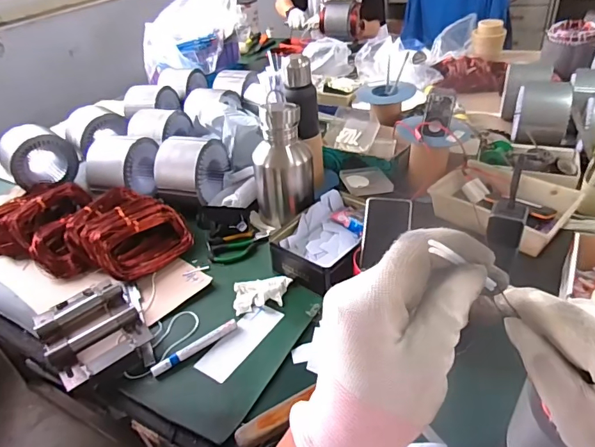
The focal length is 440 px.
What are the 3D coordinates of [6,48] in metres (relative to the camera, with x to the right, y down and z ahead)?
(-1.057, -0.632, 1.603)

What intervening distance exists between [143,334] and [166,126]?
598 millimetres

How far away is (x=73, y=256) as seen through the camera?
873mm

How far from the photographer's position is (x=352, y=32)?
185.2cm

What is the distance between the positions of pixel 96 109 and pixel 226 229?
2.200 feet

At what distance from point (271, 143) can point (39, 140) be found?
2.033 feet

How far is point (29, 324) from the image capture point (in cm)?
72.5

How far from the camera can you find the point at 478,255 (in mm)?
226

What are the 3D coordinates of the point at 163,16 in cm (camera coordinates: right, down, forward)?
(-47.2, -72.9, 155.6)

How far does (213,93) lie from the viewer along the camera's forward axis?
1285 millimetres

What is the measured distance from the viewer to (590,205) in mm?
865

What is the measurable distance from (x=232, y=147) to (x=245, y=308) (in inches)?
17.05

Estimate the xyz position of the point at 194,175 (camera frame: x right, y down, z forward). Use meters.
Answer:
(-0.216, -0.100, 0.923)

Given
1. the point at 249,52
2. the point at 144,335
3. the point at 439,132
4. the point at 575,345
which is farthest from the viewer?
the point at 249,52

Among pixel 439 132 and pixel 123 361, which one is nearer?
pixel 123 361

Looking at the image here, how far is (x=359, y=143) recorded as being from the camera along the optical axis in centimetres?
105.5

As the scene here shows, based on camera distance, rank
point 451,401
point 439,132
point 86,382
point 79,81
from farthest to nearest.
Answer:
point 79,81 → point 439,132 → point 86,382 → point 451,401

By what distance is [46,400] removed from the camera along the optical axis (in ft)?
4.772

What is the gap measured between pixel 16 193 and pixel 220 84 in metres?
0.613

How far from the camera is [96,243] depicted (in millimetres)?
821

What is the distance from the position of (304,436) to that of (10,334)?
725mm

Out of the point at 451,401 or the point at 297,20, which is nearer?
the point at 451,401

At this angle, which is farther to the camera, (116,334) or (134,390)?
(116,334)
